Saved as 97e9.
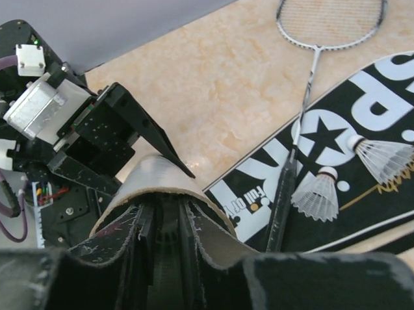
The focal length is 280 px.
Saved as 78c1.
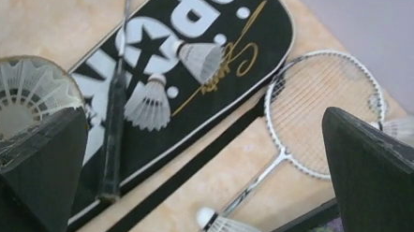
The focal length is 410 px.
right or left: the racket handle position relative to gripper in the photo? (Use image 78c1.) left
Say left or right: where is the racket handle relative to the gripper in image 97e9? right
